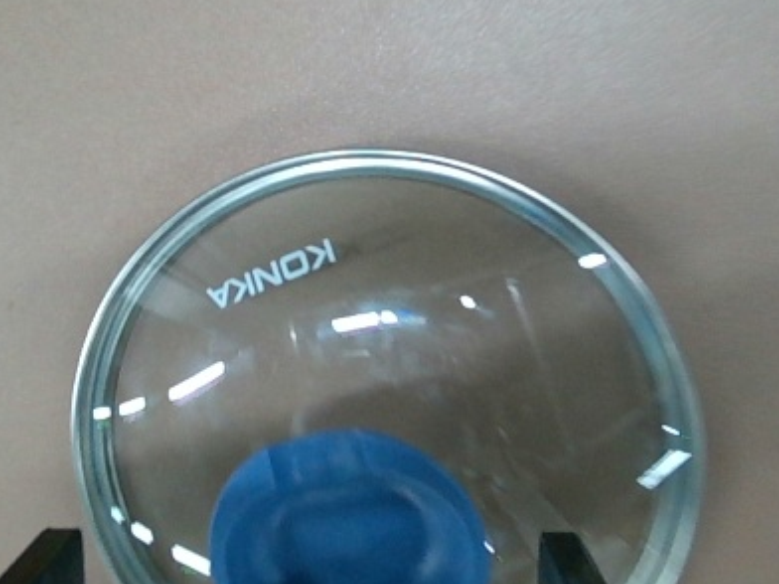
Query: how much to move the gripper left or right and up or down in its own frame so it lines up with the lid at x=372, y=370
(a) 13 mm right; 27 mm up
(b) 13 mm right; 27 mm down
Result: (a)
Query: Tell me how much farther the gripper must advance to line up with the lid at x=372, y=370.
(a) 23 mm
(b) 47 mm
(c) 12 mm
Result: (b)
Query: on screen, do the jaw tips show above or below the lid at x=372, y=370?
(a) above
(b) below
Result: (b)
